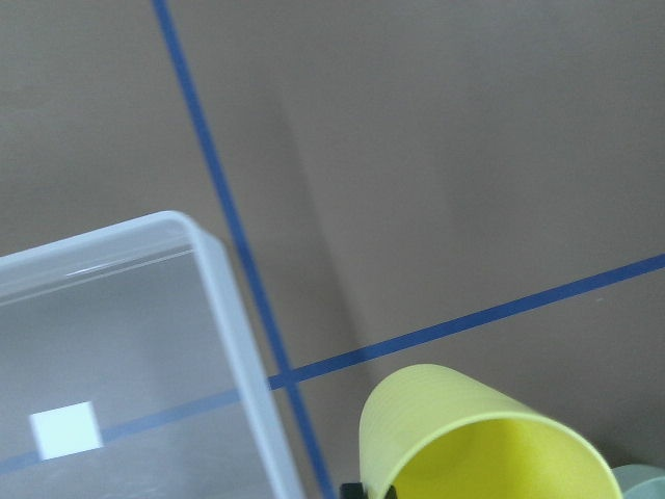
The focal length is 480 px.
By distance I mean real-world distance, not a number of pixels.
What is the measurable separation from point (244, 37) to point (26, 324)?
0.868 feet

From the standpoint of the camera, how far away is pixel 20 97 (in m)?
0.35

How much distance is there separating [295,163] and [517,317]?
202mm

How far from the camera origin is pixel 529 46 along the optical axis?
0.36 m

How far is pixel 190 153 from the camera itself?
1.166 ft

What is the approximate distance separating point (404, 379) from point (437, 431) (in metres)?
0.06

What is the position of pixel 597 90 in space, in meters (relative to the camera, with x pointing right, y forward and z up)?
(0.199, 0.362, 0.121)

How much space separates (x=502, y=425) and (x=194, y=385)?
0.23m

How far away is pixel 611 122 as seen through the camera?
36.3cm

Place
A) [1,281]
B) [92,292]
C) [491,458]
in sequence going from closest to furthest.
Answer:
[491,458], [1,281], [92,292]

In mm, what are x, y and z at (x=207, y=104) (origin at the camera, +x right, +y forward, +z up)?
(-93, 356, 109)

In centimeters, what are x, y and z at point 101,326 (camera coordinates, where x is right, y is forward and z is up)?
(-17.0, 35.4, -5.5)

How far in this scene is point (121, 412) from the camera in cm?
35.5

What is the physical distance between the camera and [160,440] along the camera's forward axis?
356mm

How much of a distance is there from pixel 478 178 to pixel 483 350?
0.13 metres

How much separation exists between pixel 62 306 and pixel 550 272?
0.36 metres

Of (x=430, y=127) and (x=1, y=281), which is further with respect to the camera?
(x=430, y=127)

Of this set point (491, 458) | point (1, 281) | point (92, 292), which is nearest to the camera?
point (491, 458)

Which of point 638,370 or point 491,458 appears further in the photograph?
point 638,370

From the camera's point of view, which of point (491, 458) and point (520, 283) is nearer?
point (491, 458)

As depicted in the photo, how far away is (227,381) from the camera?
0.36 meters

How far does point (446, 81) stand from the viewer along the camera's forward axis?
0.36 metres

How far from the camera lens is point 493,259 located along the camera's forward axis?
14.22 inches
